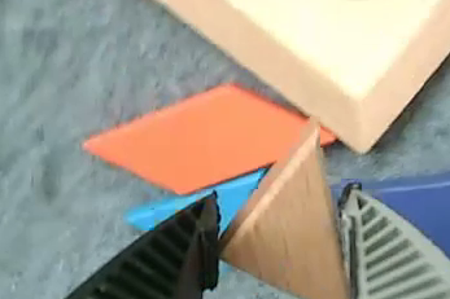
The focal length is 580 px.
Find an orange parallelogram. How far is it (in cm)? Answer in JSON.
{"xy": [205, 139], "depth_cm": 16.7}
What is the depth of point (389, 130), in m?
0.168
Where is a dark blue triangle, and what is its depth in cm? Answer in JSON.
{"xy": [445, 205], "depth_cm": 16.1}
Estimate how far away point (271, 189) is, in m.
0.118
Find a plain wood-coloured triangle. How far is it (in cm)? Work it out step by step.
Position in the image: (291, 229)
Endpoints: (225, 237), (334, 219)
Apparent size = √((334 − 225)² + (237 − 219)²) = 110 px
Actual size ≈ 2.3 cm
Distance = focal length × actual size / apparent size = 580 × 2.3 / 110 = 12.1 cm
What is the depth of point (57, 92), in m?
0.182
